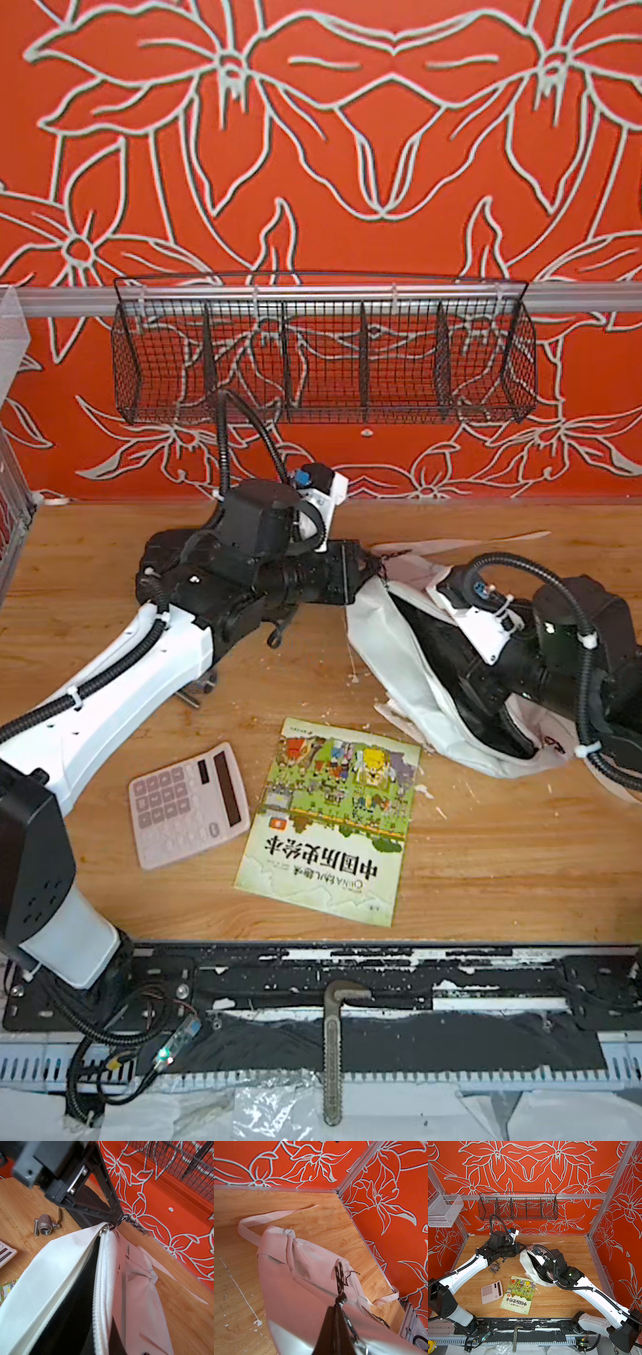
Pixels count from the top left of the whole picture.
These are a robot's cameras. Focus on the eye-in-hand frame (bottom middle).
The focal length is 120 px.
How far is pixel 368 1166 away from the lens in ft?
1.95

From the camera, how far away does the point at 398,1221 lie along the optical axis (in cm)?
56.0

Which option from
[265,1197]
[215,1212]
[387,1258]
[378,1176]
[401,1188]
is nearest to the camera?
[215,1212]

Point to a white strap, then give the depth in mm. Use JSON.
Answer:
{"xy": [270, 1217], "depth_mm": 413}

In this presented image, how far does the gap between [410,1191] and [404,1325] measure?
57.2cm

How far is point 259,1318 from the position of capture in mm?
298

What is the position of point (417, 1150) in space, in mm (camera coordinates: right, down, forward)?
(395, -375, 440)

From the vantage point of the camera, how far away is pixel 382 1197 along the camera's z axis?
0.58 m

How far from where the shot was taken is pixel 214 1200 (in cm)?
35.5

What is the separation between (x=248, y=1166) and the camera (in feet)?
1.28

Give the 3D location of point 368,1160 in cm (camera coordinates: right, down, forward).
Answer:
(24.6, -42.4, 58.6)

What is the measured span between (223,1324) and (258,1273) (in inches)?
4.27

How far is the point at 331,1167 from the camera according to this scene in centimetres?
55.9

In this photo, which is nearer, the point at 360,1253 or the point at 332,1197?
the point at 360,1253

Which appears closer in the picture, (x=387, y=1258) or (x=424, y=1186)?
(x=424, y=1186)

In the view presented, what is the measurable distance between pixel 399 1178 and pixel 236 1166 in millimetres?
630

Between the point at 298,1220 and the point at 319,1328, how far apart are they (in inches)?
14.73

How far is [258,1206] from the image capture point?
0.41 m
